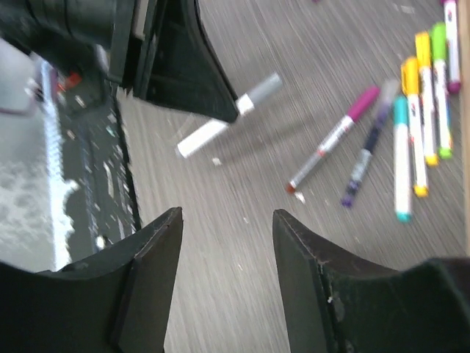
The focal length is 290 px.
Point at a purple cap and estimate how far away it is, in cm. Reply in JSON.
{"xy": [369, 95], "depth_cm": 29.5}
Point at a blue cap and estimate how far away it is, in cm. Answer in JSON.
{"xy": [400, 104], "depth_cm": 28.3}
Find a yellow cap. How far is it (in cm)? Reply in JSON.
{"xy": [410, 75], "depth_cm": 28.7}
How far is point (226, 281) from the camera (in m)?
0.30
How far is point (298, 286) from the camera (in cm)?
9.6
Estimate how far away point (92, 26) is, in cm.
18.7
